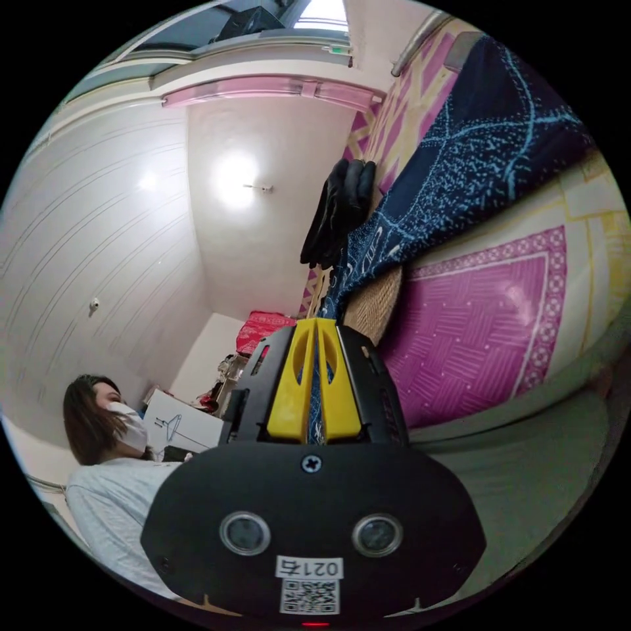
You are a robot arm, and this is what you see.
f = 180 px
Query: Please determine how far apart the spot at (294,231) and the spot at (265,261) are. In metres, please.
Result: 0.75
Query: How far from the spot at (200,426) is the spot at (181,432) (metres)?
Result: 0.32
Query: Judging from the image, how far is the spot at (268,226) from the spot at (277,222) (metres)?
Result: 0.15
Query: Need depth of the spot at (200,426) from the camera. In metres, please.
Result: 2.08
